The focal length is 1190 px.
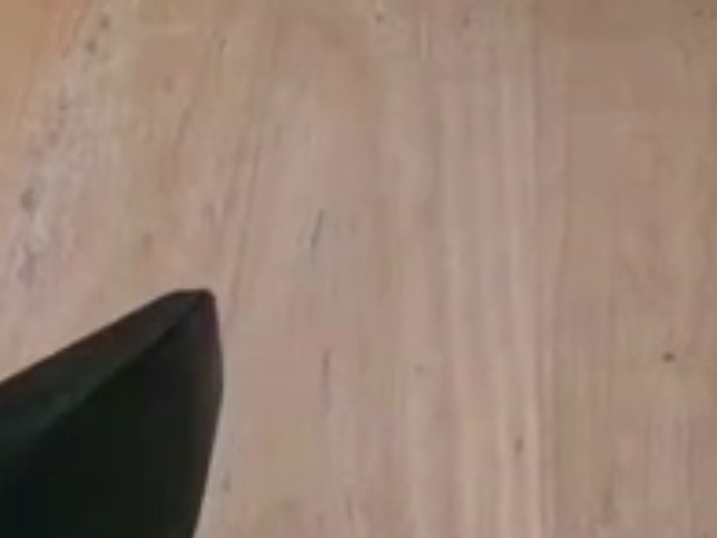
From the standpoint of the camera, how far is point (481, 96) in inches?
7.68

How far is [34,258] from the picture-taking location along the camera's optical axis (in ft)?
0.651

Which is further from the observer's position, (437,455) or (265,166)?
(265,166)

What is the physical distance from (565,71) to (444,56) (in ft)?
0.070

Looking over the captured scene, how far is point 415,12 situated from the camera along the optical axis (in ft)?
0.686

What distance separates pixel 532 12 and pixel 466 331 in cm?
6.3

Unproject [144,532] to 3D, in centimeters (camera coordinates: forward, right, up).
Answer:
(9.5, -1.5, -1.9)

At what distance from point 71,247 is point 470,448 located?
0.075 meters

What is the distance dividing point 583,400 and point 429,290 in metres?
0.029

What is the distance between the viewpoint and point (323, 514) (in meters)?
0.163

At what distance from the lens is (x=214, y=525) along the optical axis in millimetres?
166

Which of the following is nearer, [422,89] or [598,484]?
[598,484]

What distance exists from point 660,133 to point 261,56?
7.3cm

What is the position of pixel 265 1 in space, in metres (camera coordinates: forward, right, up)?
(0.219, -0.017, 0.049)

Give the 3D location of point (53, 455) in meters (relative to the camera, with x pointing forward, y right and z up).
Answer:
(0.081, -0.019, -0.012)

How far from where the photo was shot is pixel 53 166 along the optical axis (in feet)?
0.684

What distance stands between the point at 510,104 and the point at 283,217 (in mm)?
41

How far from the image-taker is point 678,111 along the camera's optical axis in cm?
18.4

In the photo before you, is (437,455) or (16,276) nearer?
(437,455)

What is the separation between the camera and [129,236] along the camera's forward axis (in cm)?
19.6

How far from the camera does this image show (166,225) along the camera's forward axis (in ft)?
0.643
